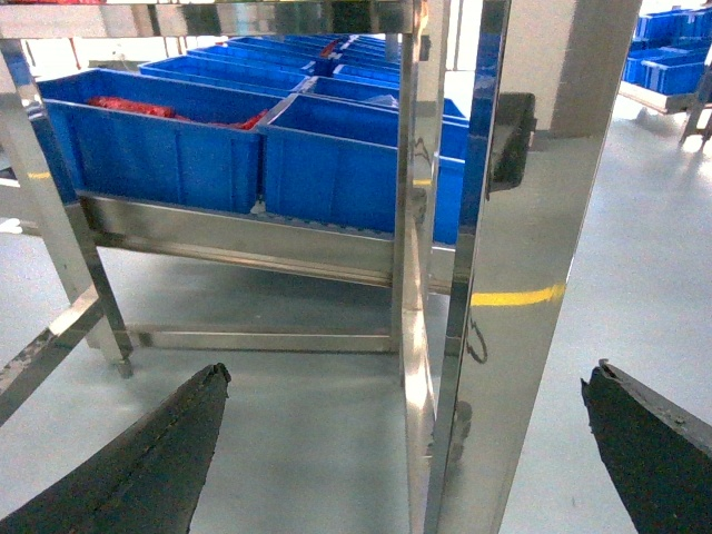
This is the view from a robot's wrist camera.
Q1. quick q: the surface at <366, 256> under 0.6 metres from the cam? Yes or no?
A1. No.

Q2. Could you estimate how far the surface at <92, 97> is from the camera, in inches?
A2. Maybe 40 inches.

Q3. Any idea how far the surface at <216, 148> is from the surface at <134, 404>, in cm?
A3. My estimate is 51 centimetres.

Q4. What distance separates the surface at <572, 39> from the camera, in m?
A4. Depth: 0.13 metres.

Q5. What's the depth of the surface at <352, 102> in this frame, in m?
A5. I'd estimate 1.10 metres.

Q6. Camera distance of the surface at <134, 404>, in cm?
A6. Roughly 84 centimetres from the viewpoint.

